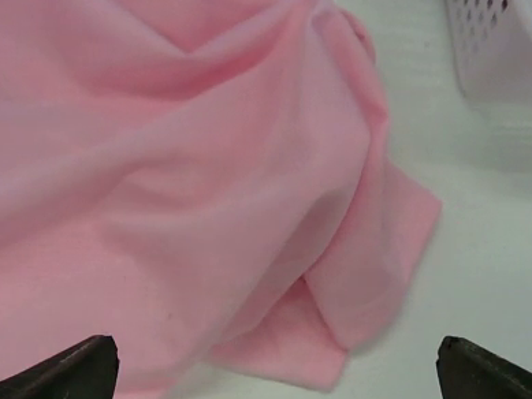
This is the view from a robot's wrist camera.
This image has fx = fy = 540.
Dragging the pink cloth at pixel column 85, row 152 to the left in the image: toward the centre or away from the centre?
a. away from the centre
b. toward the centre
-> a. away from the centre
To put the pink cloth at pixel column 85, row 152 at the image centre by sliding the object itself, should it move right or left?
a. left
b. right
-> b. right
